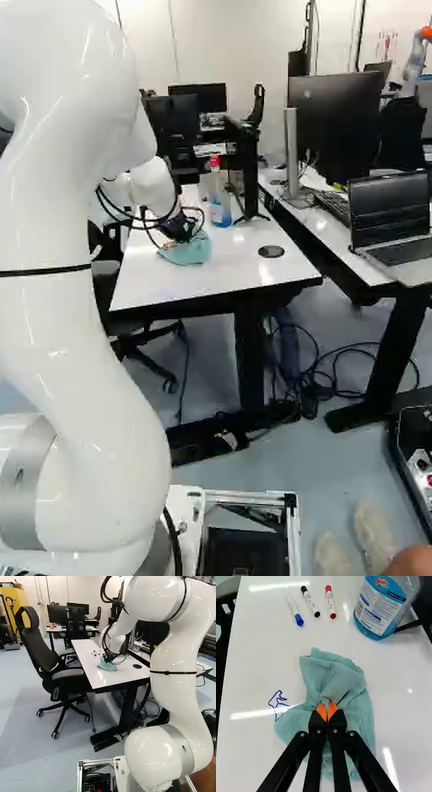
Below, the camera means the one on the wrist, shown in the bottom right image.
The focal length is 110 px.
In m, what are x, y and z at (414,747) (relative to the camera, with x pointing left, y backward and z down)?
(-0.169, -0.189, 0.119)

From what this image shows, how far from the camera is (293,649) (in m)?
0.27

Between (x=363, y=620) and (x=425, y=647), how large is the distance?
0.571ft

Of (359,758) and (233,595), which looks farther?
(233,595)

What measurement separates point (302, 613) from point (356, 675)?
0.25m

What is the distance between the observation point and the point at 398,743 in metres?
0.19

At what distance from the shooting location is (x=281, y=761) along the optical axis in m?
0.09

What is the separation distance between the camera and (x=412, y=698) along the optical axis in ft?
0.73

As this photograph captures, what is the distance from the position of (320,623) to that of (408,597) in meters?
0.19

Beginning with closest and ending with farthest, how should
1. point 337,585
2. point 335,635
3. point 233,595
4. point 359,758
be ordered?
point 359,758
point 335,635
point 337,585
point 233,595

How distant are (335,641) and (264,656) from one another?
0.18 meters

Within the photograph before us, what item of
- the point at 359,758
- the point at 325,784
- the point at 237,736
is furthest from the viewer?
the point at 237,736

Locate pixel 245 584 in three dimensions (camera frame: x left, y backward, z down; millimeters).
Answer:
(258, -360, -328)

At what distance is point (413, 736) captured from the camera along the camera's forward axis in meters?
0.20

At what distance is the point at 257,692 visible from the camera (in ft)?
0.77

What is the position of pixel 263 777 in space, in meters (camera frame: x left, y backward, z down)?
(0.106, -0.178, 0.163)

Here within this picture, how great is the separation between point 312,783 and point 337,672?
0.437 feet

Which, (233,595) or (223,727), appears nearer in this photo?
(223,727)

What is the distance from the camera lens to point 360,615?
10.03 inches

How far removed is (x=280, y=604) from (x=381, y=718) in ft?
1.32

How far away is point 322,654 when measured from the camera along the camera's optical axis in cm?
19.2

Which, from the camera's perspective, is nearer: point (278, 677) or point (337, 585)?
point (278, 677)

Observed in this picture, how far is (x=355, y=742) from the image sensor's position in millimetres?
110
